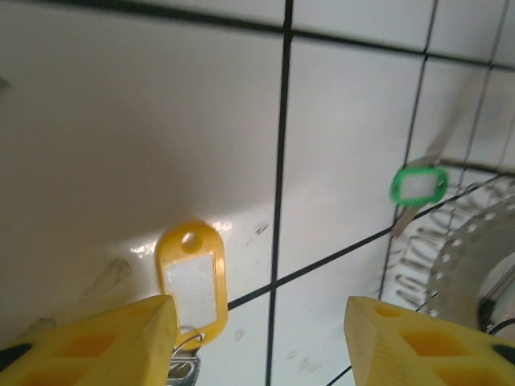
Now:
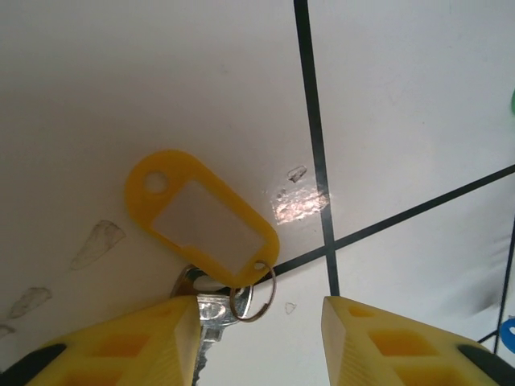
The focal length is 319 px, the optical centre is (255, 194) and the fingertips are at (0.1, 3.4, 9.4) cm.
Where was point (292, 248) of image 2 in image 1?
[249, 284]
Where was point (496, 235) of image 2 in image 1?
[374, 280]
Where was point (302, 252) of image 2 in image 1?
[255, 289]
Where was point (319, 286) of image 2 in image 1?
[262, 316]
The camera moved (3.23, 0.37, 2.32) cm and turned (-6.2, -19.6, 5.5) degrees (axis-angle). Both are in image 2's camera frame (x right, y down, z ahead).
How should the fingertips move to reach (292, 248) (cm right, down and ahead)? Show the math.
Same point in image 1: (249, 284)
Lens distortion: small
Corrected for the turn = (249, 284) rotated by (6.2, 19.6, -5.5) degrees = (368, 246)
Parallax in x = 368 - 292 = 76 px
Pixels from centre = 368 - 255 = 113 px
Depth = (focal length · move right - pixels from centre · move ahead) / parallax = (319 · 3.23 - 113 · 2.32) / 76 = (1030.37 - 262.16) / 76 = 768.21 / 76 = 10.1 cm
Right of the camera = (x - centre x) · depth / focal length = (292 - 255) · 10.1 / 319 = 1.2 cm
Down from the camera = (y - centre y) · depth / focal length = (248 - 194) · 10.1 / 319 = 1.7 cm
From the fingertips = (right, down, depth) - fingertips = (1.2, 1.7, 10.1) - (0.1, 3.4, 9.4) = (1.1, -1.7, 0.7) cm
Would the fingertips close on that exact spot? maybe
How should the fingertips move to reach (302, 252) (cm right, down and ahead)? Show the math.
Same point in image 1: (255, 289)
Lens distortion: small
Corrected for the turn = (255, 289) rotated by (6.2, 19.6, -5.5) degrees = (375, 251)
Parallax in x = 375 - 302 = 73 px
Pixels from centre = 375 - 255 = 120 px
Depth = (focal length · move right - pixels from centre · move ahead) / parallax = (319 · 3.23 - 120 · 2.32) / 73 = (1030.37 - 278.4) / 73 = 751.97 / 73 = 10.3 cm
Right of the camera = (x - centre x) · depth / focal length = (302 - 255) · 10.3 / 319 = 1.5 cm
Down from the camera = (y - centre y) · depth / focal length = (252 - 194) · 10.3 / 319 = 1.9 cm
From the fingertips = (right, down, depth) - fingertips = (1.5, 1.9, 10.3) - (0.1, 3.4, 9.4) = (1.4, -1.5, 0.9) cm
Would the fingertips close on that exact spot? no
